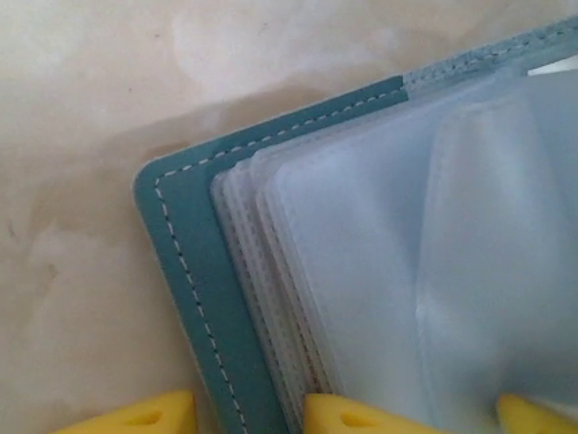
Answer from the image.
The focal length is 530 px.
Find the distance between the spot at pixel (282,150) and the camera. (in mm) 89
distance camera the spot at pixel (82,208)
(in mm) 85
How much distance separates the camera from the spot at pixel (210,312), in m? 0.089
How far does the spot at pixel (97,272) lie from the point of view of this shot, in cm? 8.6
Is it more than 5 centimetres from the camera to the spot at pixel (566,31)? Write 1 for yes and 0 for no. 1
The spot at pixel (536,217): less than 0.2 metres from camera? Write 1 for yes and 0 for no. 1
